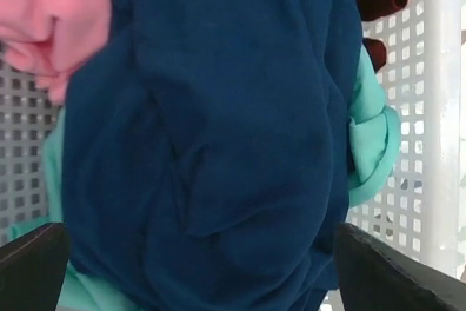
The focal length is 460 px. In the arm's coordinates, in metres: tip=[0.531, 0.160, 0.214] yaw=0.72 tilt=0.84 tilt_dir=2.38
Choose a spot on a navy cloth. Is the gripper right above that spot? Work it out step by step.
Navy cloth: pixel (205, 158)
Going straight down, the gripper lands at: (221, 204)
Error right in the picture ≈ -0.008 m
Error up in the picture ≈ 0.023 m
Picture right, in the arm's axes = (cos(yaw), sin(yaw)) = (cos(0.72), sin(0.72)) = (0.752, 0.659)
Picture up, in the arm's axes = (-sin(yaw), cos(yaw)) = (-0.659, 0.752)
Move = error right * picture right + error up * picture up = -0.008 * (0.752, 0.659) + 0.023 * (-0.659, 0.752) = (-0.021, 0.012) m
Goal = tip + move = (0.531, 0.160) + (-0.021, 0.012) = (0.510, 0.172) m
Distance to move = sqrt((-0.021)^2 + 0.012^2) = 0.024 m
Lined up (within 0.02 m)? 0.024 >= 0.02, so no
